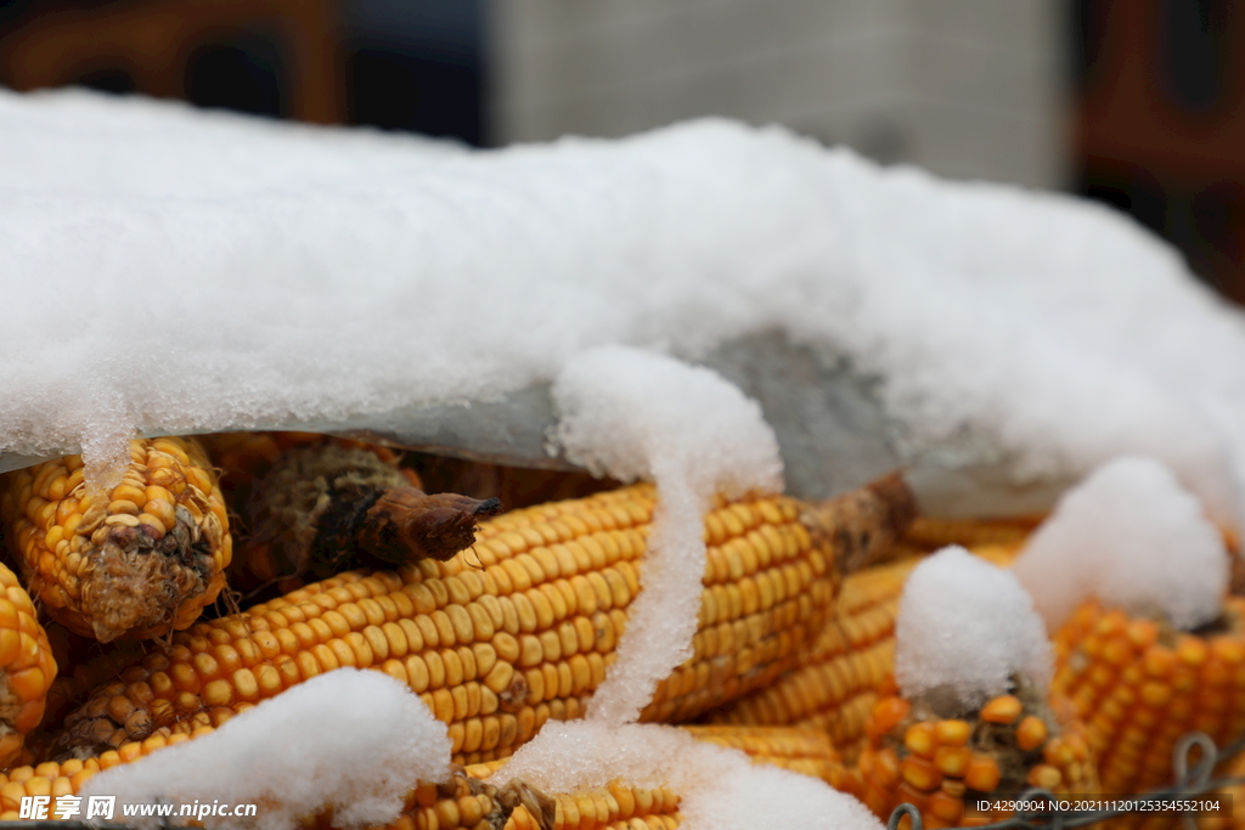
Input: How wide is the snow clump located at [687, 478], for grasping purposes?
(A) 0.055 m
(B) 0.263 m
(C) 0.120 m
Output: (A) 0.055 m
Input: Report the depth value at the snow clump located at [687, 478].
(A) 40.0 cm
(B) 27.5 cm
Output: (A) 40.0 cm
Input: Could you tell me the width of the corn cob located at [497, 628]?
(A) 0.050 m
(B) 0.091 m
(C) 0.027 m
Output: (A) 0.050 m
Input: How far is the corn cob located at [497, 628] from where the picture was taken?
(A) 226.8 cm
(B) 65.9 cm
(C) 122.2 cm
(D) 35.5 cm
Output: (D) 35.5 cm
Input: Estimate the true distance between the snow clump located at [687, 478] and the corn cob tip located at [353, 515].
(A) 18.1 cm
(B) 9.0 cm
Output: (B) 9.0 cm
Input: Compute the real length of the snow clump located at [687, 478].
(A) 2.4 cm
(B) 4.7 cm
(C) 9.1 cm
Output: (C) 9.1 cm
